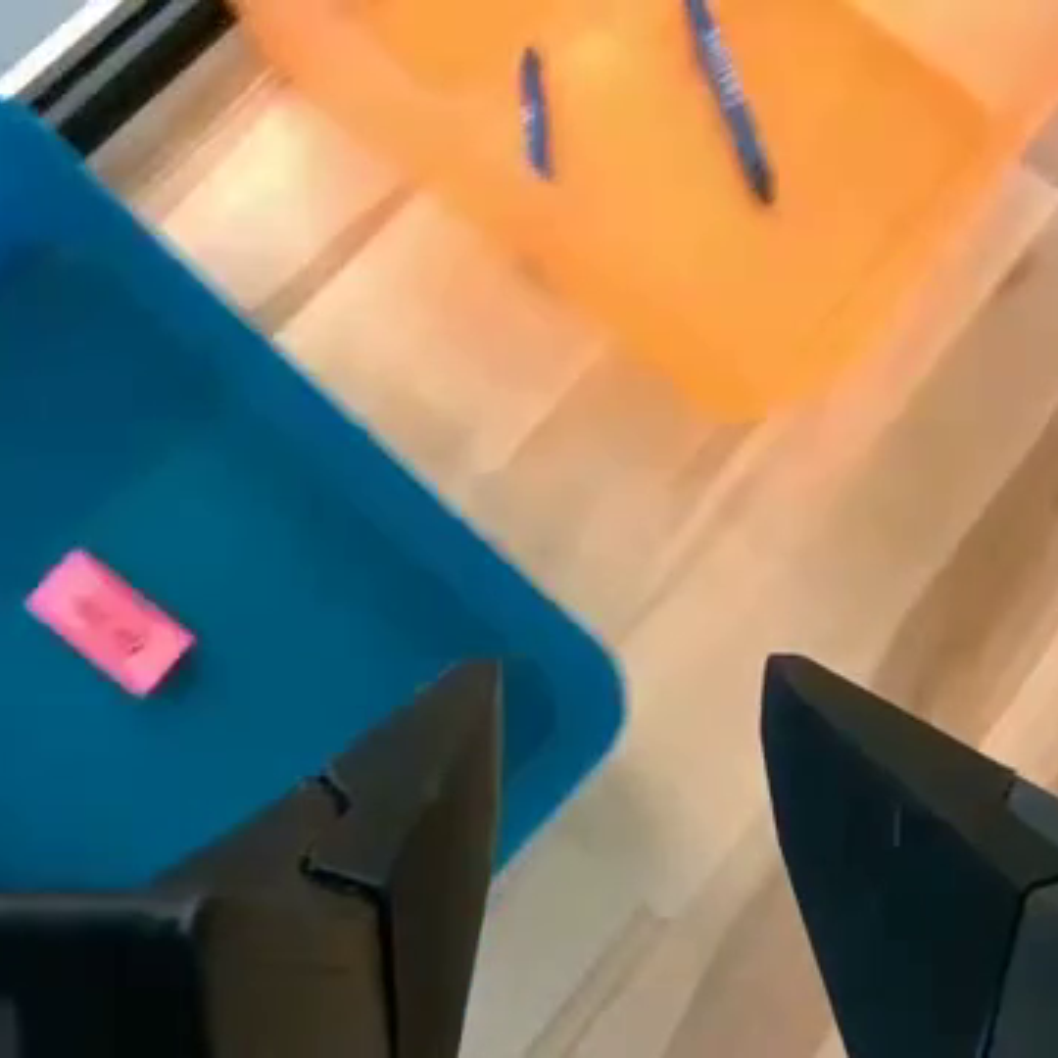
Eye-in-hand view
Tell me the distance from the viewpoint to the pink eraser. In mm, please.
291 mm
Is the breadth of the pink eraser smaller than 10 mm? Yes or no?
no
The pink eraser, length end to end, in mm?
50 mm
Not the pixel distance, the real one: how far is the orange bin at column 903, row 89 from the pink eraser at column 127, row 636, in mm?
338 mm
